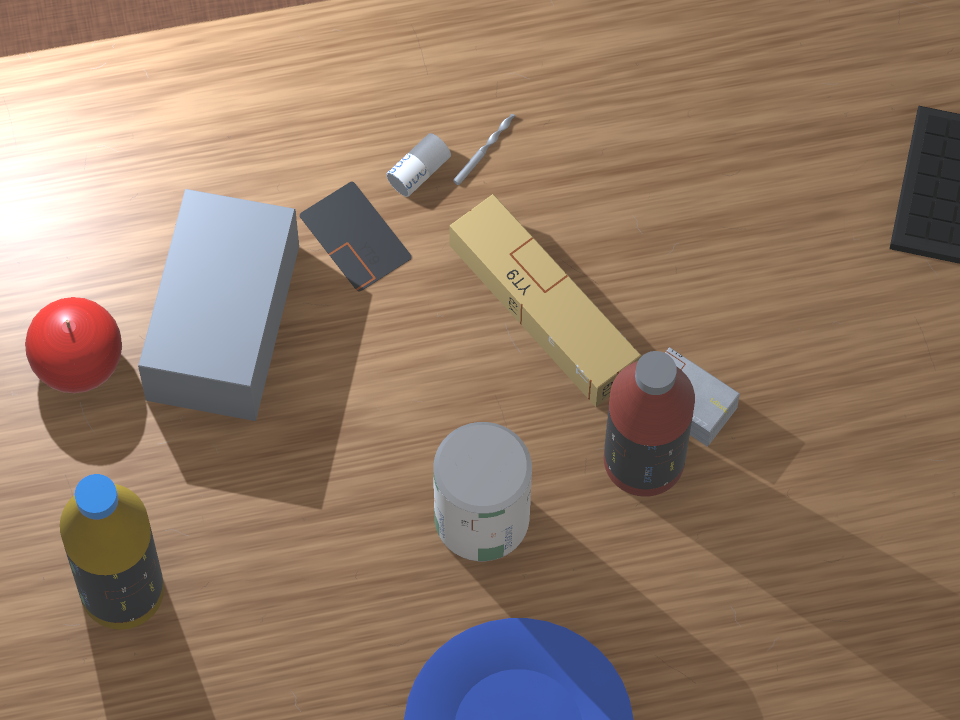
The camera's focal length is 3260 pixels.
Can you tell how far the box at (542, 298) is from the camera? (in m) 2.58
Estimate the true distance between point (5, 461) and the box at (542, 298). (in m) 0.44
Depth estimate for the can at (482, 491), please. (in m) 2.43
